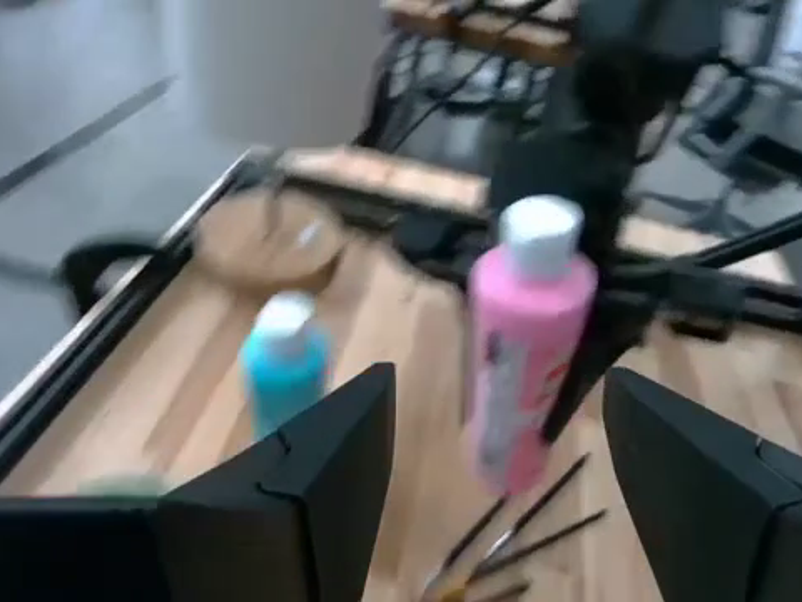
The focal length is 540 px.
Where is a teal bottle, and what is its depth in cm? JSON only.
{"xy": [286, 345], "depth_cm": 29.9}
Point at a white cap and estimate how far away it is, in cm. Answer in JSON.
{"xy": [542, 219], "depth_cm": 21.1}
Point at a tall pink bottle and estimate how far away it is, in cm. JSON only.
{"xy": [530, 276], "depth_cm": 21.3}
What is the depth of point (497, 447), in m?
0.274
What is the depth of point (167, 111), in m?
2.464
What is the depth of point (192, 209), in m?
0.594
